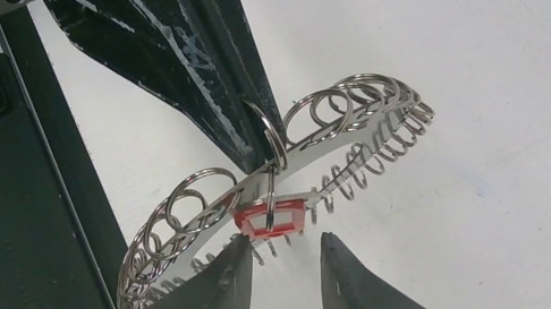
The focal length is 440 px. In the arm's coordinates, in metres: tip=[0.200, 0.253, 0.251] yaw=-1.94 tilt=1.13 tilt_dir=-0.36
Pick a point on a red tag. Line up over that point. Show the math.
Red tag: at (289, 221)
Going straight down, the gripper lands at: (285, 244)
Gap right in the picture ≈ 0.002 m
Gap up in the picture ≈ 0.003 m
Picture right, in the arm's axes = (cos(yaw), sin(yaw)) = (cos(-1.94), sin(-1.94)) = (-0.361, -0.933)
Picture up, in the arm's axes = (-sin(yaw), cos(yaw)) = (0.933, -0.361)
Move = gap right × picture right + gap up × picture up = 0.002 × (-0.361, -0.933) + 0.003 × (0.933, -0.361) = (0.002, -0.003) m
Target = tip + move = (0.200, 0.253) + (0.002, -0.003) = (0.202, 0.250) m
Length of the move = √(0.002² + (-0.003)²) = 0.004 m
Already lined up (within 0.02 m)? 0.004 < 0.02, so yes
